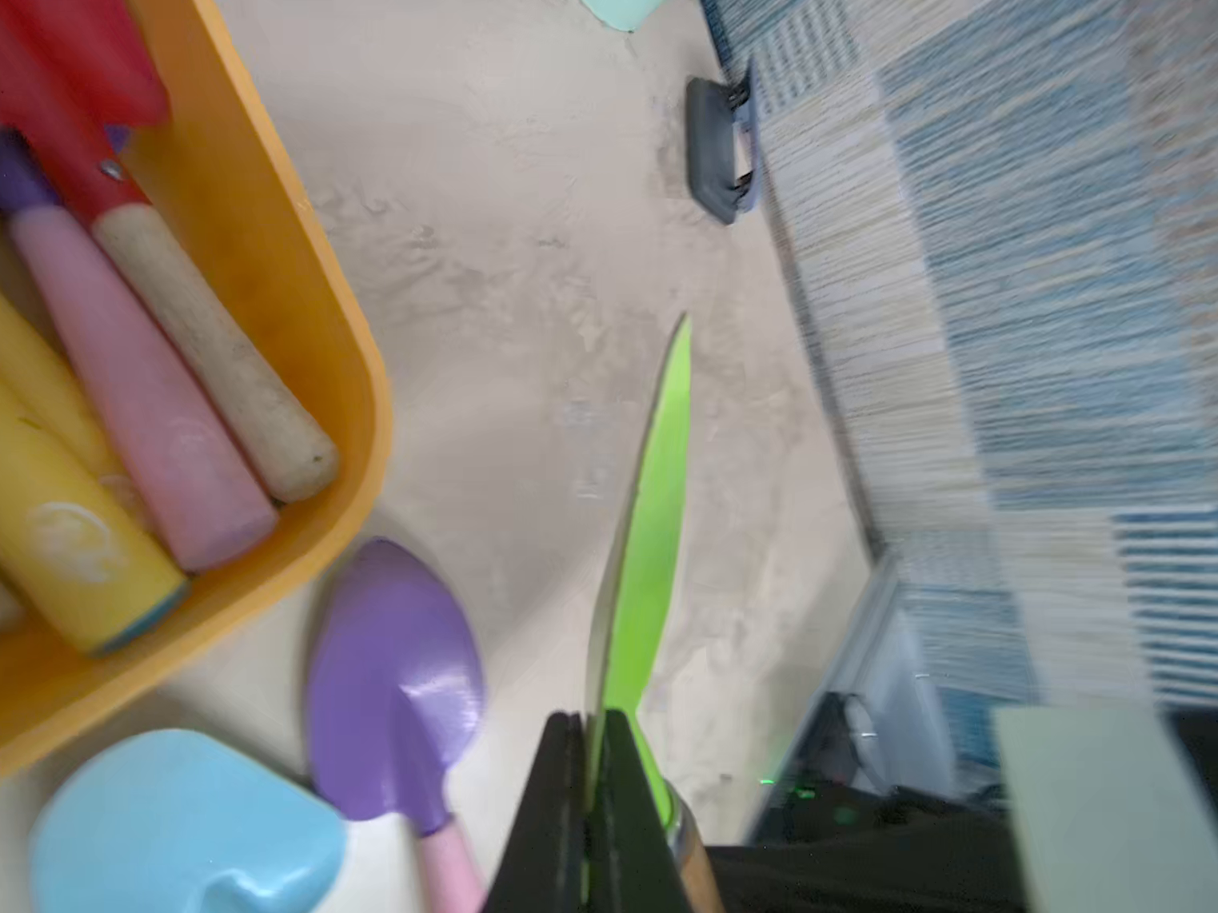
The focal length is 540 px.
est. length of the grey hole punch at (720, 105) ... 112 millimetres.
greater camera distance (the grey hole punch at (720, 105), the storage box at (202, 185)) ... The grey hole punch.
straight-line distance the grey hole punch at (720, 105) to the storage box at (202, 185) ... 392 millimetres.
